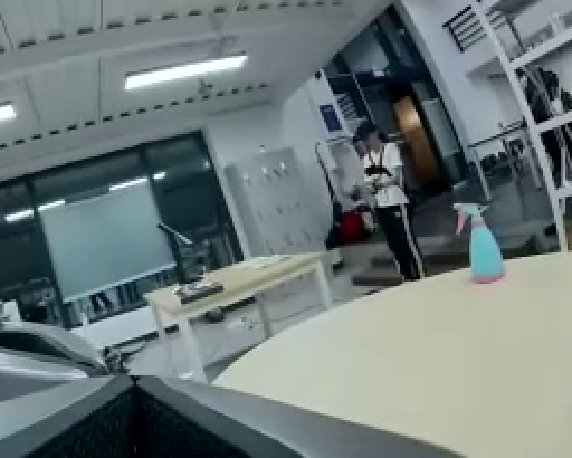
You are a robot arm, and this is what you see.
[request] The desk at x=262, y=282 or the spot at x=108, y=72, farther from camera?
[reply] The spot at x=108, y=72 is the farther one.
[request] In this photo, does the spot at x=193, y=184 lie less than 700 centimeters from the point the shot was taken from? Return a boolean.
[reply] true
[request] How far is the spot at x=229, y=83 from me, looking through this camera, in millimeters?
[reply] About 4322 millimeters from the camera.
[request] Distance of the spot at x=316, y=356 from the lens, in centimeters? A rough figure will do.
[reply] 82 centimeters from the camera.
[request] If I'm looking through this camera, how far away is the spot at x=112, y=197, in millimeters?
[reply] Maybe 4023 millimeters.
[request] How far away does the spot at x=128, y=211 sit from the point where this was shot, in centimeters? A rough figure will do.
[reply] Roughly 413 centimeters.
